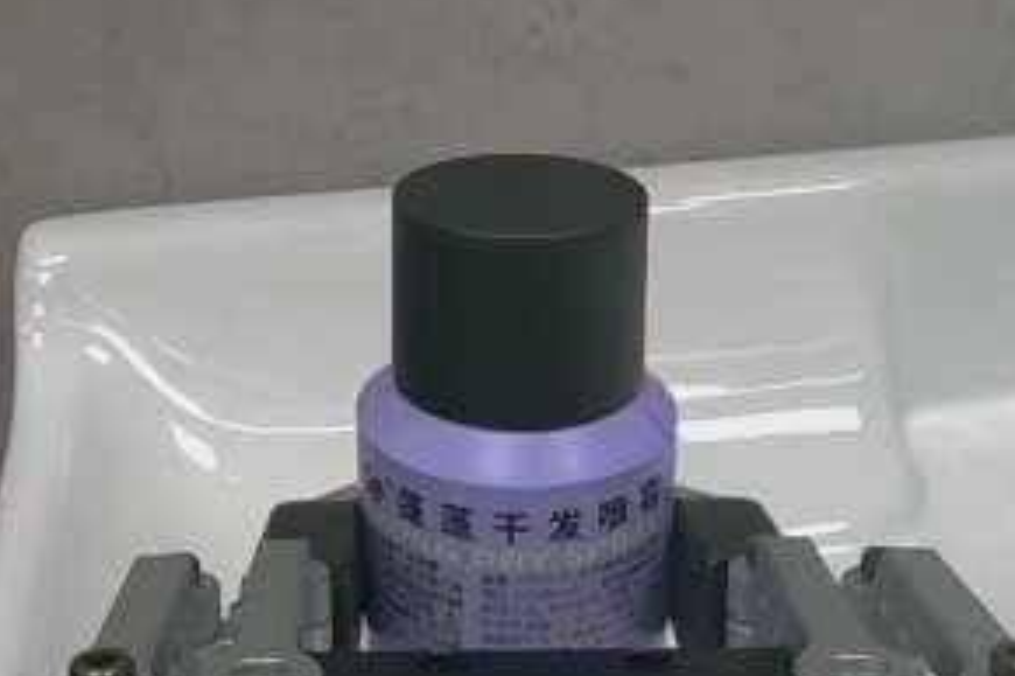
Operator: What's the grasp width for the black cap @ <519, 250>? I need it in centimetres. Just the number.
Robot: 3
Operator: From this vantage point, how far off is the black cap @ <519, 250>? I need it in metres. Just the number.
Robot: 0.17
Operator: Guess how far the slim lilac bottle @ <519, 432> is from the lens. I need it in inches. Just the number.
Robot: 7
